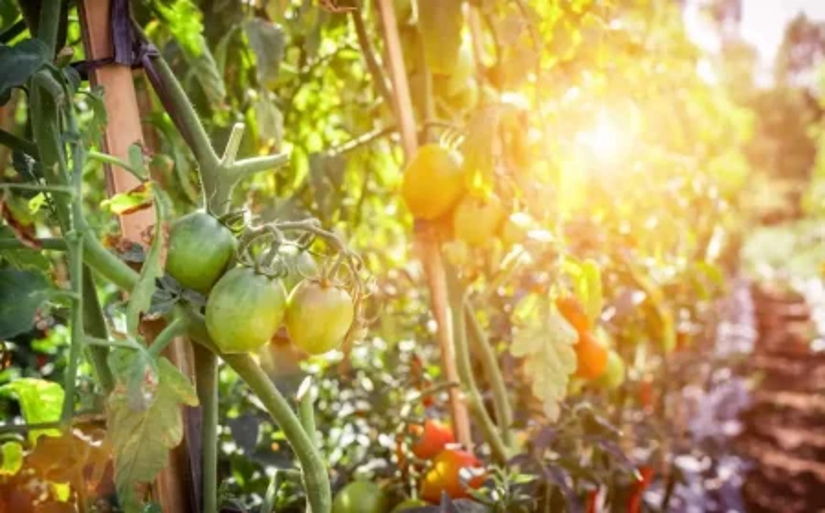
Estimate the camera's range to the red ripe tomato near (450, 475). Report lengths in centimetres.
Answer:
131.3
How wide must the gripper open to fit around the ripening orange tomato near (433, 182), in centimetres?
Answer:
5.8
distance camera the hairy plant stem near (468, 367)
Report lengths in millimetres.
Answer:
1457
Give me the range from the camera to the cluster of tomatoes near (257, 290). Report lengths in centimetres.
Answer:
95.0
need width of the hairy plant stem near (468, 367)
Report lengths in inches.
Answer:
0.5
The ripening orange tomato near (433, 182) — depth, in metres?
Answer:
1.371
